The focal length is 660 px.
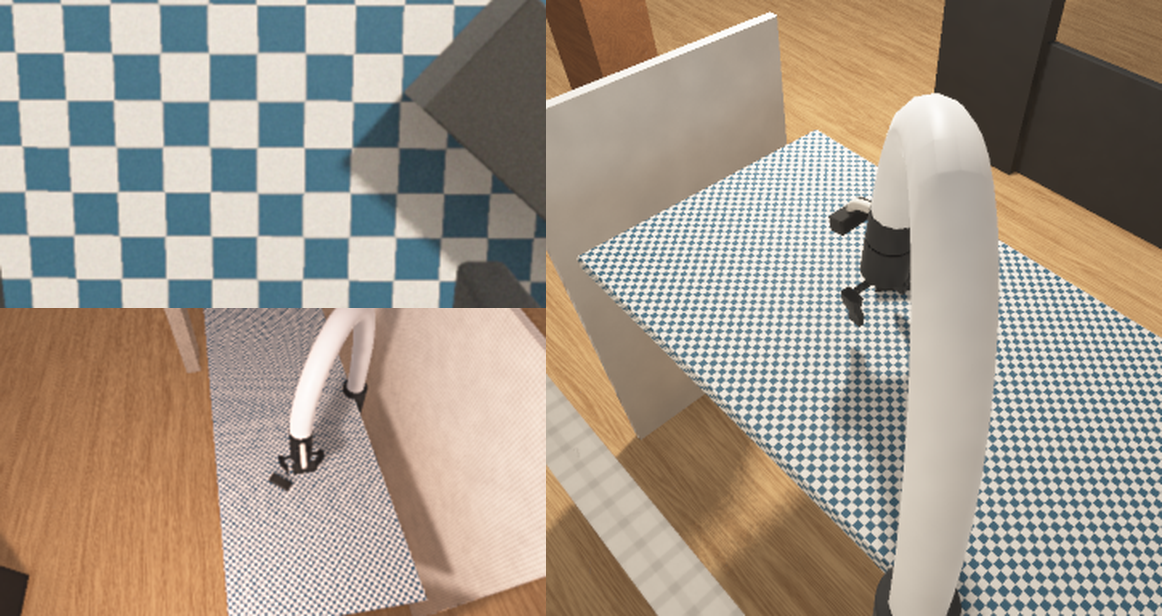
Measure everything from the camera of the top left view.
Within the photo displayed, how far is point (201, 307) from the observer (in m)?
0.15

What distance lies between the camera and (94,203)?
14.6 cm

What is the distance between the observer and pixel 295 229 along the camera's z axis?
14.7 cm

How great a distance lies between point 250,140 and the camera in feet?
0.47

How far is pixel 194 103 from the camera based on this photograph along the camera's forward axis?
0.14 metres

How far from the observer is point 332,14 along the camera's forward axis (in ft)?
0.44
